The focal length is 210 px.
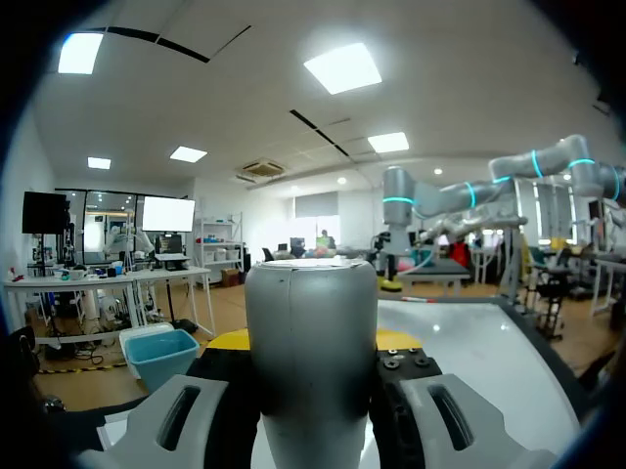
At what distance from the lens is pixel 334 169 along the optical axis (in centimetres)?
427.2

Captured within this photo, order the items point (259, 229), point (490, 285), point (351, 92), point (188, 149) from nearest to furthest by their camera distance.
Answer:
1. point (351, 92)
2. point (188, 149)
3. point (490, 285)
4. point (259, 229)

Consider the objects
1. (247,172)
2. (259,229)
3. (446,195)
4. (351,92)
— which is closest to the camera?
(446,195)

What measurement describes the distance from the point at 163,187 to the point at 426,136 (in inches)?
235.72

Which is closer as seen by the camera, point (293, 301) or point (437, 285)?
point (293, 301)

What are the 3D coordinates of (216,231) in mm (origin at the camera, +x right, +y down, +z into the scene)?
(-2450, -257, 4609)

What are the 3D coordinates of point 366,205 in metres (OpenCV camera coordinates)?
(1.171, -0.870, 4.867)

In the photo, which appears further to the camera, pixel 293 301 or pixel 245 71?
pixel 245 71

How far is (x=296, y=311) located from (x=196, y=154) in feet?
13.097

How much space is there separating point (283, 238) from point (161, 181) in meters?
3.825

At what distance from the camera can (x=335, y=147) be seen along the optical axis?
3331 mm

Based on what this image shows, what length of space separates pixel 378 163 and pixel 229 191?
362.1 cm

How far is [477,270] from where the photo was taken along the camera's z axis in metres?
3.412

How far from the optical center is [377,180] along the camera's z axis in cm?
472.4

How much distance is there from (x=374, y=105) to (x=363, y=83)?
20.08 inches

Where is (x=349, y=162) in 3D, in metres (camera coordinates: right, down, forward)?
(0.664, -1.648, 4.071)

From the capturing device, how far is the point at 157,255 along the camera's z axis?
1.638 m

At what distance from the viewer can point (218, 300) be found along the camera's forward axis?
123.36 inches

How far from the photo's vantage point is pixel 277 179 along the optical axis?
193.87 inches

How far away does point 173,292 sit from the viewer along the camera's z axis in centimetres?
316.5

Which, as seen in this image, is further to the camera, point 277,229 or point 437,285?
point 277,229

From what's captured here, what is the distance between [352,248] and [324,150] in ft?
8.066

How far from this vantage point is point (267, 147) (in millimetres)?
3214
